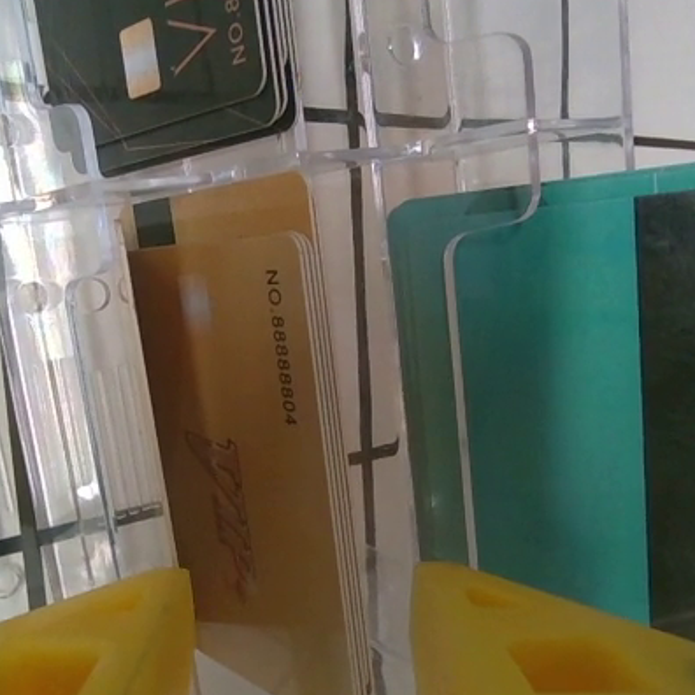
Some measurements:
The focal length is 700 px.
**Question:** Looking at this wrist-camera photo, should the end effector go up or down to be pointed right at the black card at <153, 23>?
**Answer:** up

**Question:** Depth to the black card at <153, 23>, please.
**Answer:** about 4.2 inches

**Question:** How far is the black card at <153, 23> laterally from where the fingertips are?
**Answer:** 0.9 inches left

